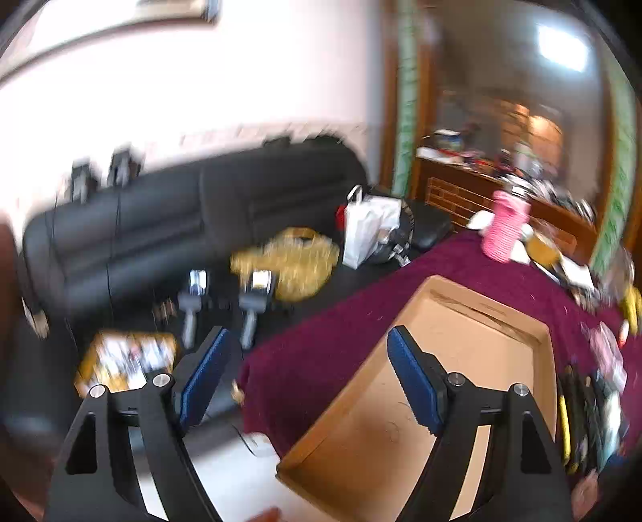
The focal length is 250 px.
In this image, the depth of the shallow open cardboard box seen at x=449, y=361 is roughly 236 millimetres.
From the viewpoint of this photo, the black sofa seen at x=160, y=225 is 788 millimetres away.
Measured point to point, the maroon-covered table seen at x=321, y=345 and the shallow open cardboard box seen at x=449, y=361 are 154 millimetres apart.
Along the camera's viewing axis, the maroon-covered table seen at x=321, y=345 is 278 millimetres out.
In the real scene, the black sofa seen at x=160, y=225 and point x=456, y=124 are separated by 1712 millimetres, point to point.
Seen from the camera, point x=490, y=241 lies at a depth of 426 millimetres.
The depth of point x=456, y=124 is 1193 millimetres.
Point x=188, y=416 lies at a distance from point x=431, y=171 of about 1587 millimetres.
